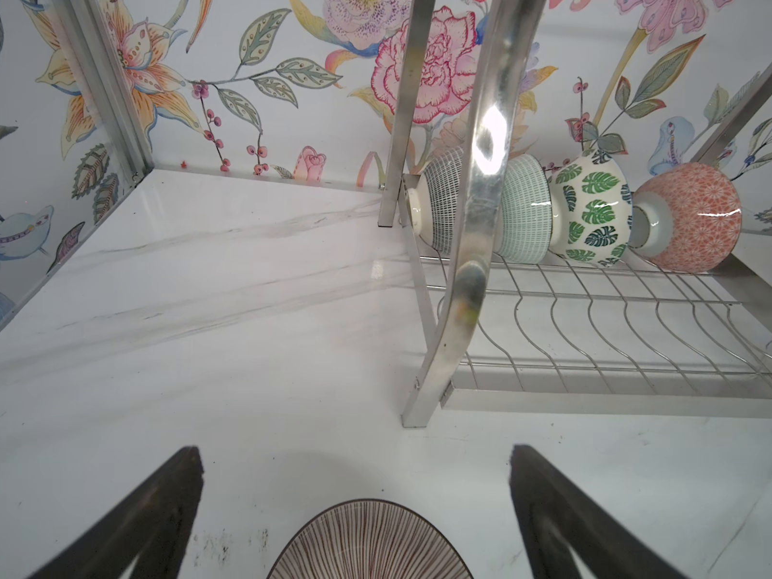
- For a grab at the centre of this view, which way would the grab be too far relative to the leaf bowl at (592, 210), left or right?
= left
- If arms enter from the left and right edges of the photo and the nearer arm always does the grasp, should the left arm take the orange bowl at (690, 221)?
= no
